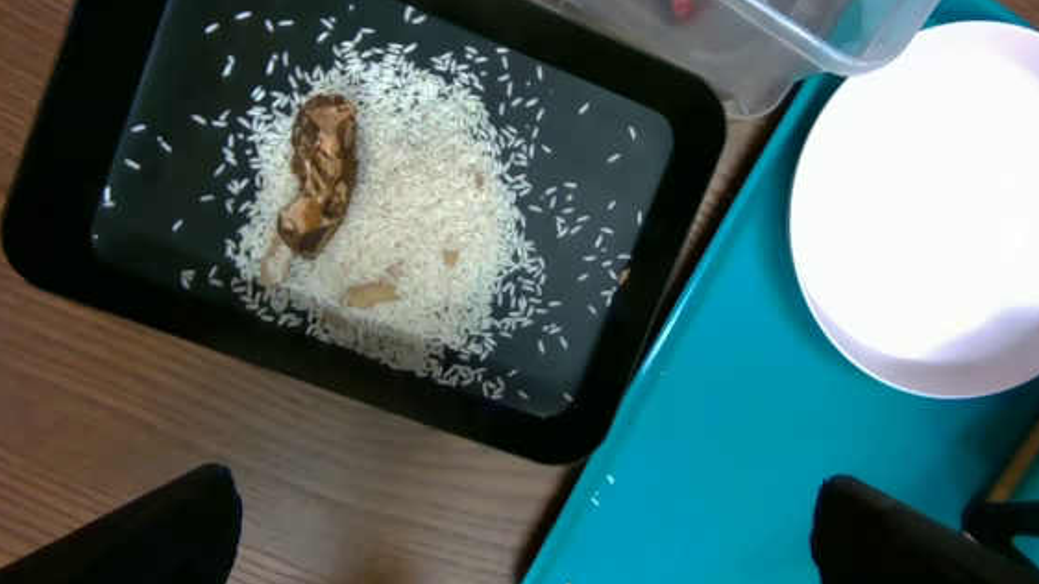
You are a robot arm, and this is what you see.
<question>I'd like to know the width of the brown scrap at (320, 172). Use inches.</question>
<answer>Probably around 1.1in.</answer>
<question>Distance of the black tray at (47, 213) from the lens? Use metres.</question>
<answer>Maybe 0.260m.</answer>
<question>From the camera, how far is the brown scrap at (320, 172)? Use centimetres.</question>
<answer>It's 26.4cm away.</answer>
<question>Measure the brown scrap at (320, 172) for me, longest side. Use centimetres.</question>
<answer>Roughly 7.3cm.</answer>
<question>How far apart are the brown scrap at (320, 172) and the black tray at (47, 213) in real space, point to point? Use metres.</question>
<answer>It's about 0.120m.</answer>
